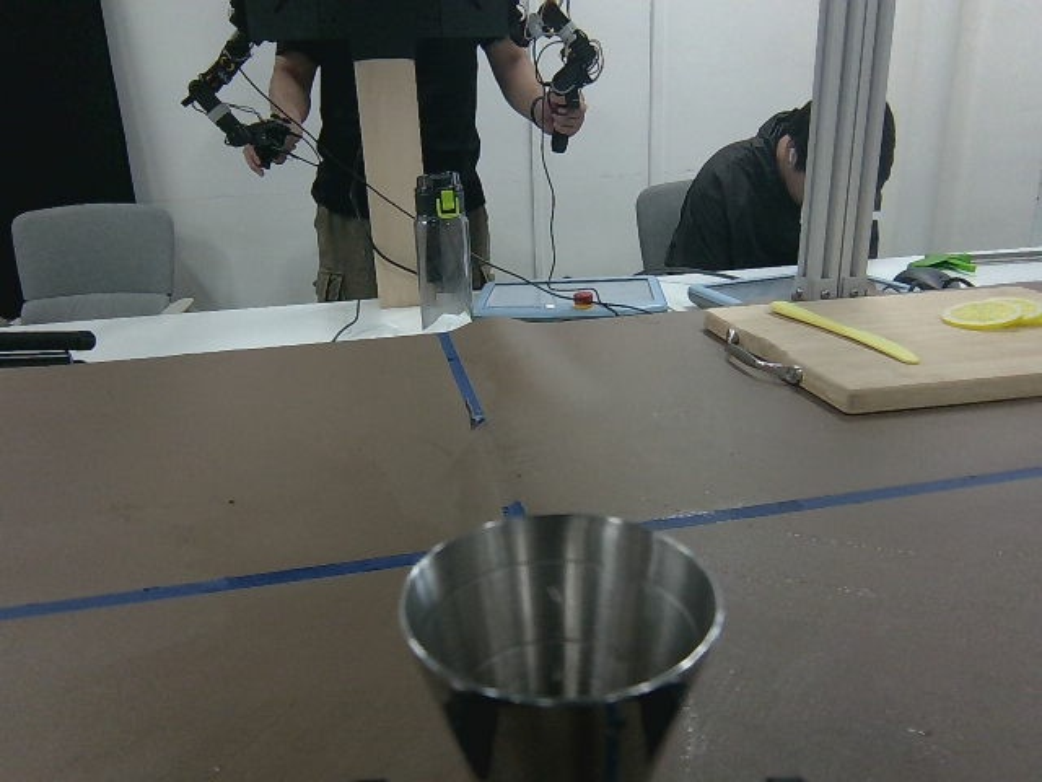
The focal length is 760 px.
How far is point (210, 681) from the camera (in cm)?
27.2
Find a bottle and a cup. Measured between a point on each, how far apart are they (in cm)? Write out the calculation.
Bottle: pixel (443, 235), depth ≈ 93.6 cm
Cup: pixel (559, 631), depth ≈ 14.2 cm
Gap in the image plane ≈ 26.3 cm
Depth gap = 93.6 - 14.2 = 79.4 cm
Straight-line distance = √(gap in the image plane² + depth gap²) = √(26.3² + 79.4²) = 83.6 cm
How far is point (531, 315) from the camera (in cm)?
111.3
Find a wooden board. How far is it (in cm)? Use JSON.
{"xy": [964, 365], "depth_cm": 51.6}
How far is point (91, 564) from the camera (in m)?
0.351
